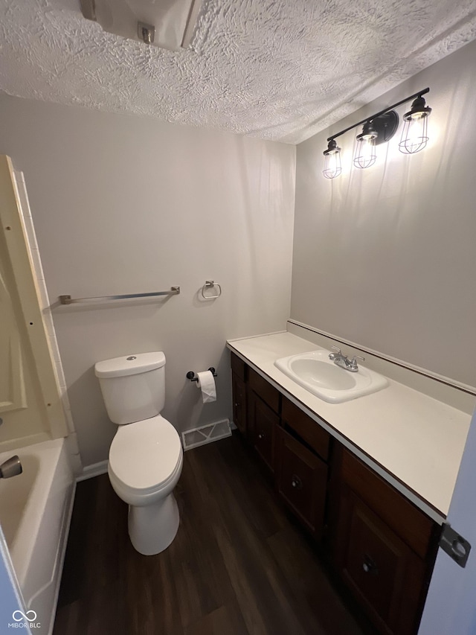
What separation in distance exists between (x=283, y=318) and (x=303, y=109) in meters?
1.41

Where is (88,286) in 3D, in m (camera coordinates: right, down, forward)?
(-0.90, -0.19, 1.59)

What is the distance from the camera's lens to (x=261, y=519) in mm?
1539

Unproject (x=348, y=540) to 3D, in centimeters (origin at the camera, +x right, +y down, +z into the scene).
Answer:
(46, 94, 111)

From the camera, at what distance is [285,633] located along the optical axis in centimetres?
109

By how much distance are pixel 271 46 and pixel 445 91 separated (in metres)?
0.75

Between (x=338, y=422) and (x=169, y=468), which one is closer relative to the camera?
(x=338, y=422)

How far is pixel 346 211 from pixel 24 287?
188 centimetres

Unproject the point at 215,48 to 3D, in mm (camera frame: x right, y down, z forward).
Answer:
(-88, -1049, 1025)

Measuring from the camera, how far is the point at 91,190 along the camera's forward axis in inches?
58.9

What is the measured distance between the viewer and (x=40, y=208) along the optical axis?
4.66 feet

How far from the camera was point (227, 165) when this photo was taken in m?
1.77

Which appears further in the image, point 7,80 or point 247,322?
point 247,322

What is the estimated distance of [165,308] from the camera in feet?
5.96

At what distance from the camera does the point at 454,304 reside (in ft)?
3.80

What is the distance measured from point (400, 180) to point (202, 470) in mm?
2147

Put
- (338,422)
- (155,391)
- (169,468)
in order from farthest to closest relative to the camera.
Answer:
(155,391), (169,468), (338,422)

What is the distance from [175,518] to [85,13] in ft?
7.32

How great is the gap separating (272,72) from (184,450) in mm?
2388

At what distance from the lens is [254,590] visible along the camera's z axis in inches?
48.3

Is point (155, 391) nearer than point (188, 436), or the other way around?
point (155, 391)

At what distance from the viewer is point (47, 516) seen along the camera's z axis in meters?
1.21

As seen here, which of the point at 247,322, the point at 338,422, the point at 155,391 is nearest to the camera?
the point at 338,422
